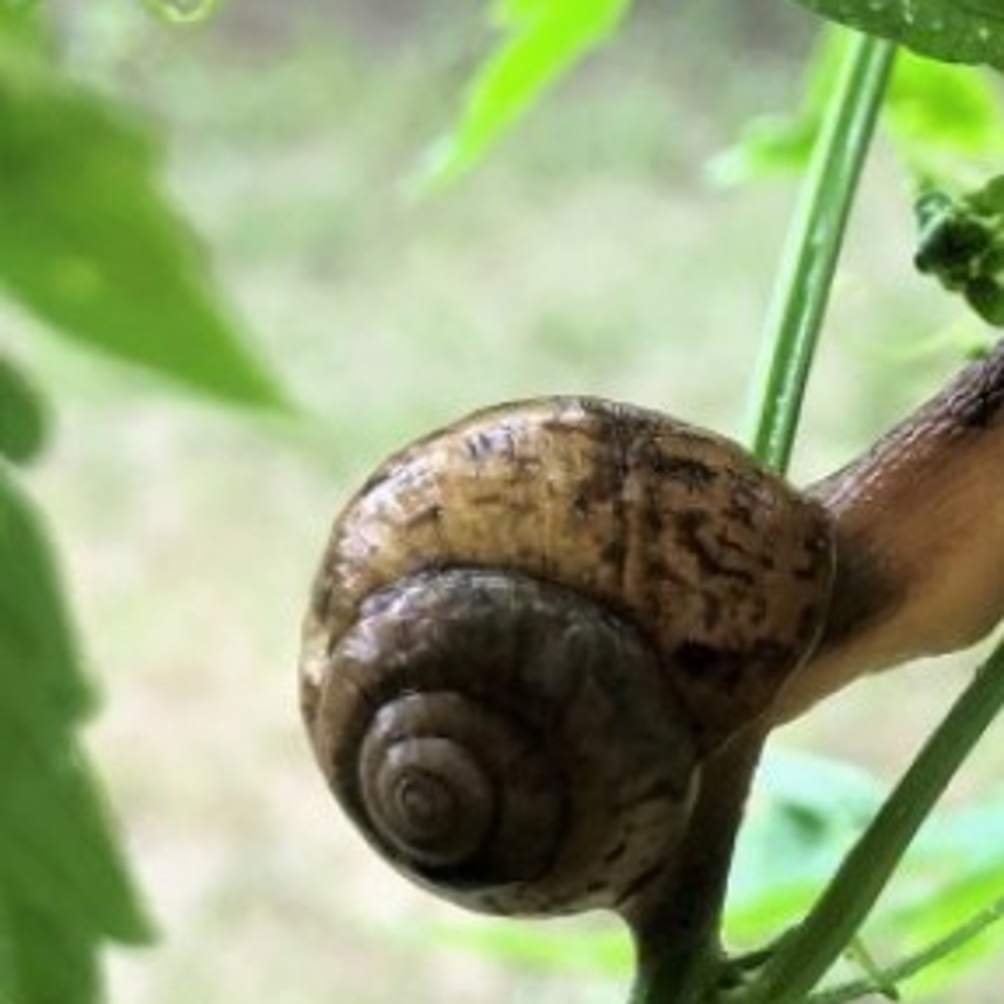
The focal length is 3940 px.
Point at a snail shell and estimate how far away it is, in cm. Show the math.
Pixel: (554, 641)
Edges: (365, 830), (743, 453)
Apparent size = √((743 − 365)² + (830 − 453)²) = 534 px
Physical size ≈ 1.9 cm
Depth = focal length × physical size / apparent size = 3940 × 1.9 / 534 = 14.0 cm
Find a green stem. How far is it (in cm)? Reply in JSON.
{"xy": [690, 960], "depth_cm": 13.6}
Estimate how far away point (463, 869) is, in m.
0.142
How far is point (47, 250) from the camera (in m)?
0.093
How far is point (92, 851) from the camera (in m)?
0.107
